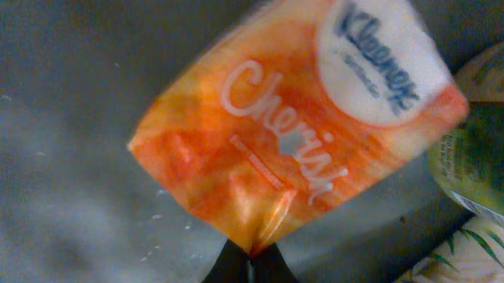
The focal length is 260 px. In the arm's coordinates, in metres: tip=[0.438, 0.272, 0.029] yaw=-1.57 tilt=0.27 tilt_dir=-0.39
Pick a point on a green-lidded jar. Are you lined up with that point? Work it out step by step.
Green-lidded jar: at (466, 156)
Going straight down, the gripper lands at: (249, 225)
Gap right in the picture: about 0.066 m
Gap up in the picture: about 0.033 m
Picture right, in the arm's axes = (cos(yaw), sin(yaw)) = (cos(-1.57), sin(-1.57)) = (0.001, -1.000)
Picture up, in the arm's axes = (-sin(yaw), cos(yaw)) = (1.000, 0.001)
Move = gap right * picture right + gap up * picture up = 0.066 * (0.001, -1.000) + 0.033 * (1.000, 0.001) = (0.033, -0.066) m
Target = tip + move = (0.438, 0.272) + (0.033, -0.066) = (0.471, 0.206) m
Distance to move = sqrt(0.033^2 + (-0.066)^2) = 0.074 m
Lined up (within 0.02 m)? 0.074 >= 0.02, so no
